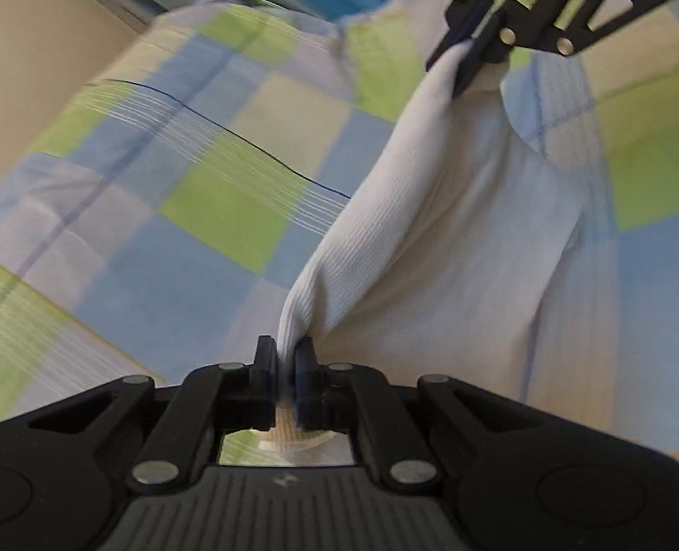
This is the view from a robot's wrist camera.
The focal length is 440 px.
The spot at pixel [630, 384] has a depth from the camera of 21.3cm.
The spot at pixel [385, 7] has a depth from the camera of 58.9cm.
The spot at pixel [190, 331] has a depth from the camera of 41.4cm.
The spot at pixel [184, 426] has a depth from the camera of 7.1cm.
